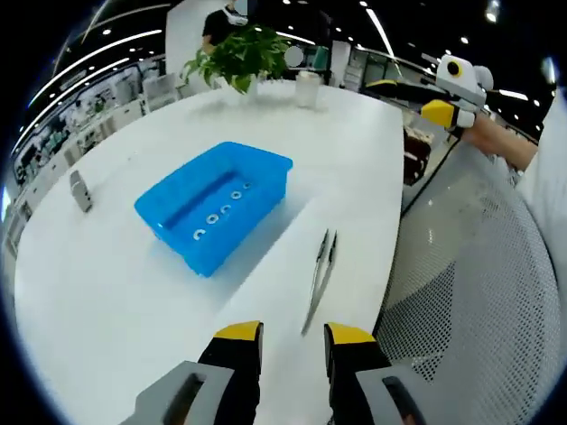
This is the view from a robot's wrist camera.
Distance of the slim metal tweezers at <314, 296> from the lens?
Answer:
0.165 m
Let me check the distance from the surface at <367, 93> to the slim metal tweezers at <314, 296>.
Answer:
5.936 m
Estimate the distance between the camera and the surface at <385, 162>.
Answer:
0.366 m
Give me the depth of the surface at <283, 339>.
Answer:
0.135 m
